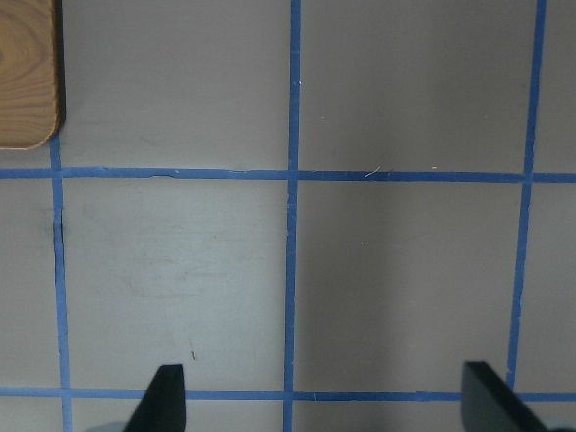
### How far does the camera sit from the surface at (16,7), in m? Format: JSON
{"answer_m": 0.439}

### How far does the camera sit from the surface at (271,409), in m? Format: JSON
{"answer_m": 0.498}

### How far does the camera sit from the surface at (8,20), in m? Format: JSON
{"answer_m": 0.440}

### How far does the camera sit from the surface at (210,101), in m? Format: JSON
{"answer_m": 0.455}

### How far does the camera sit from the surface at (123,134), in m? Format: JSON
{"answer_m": 0.458}

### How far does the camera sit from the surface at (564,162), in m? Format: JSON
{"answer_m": 0.465}

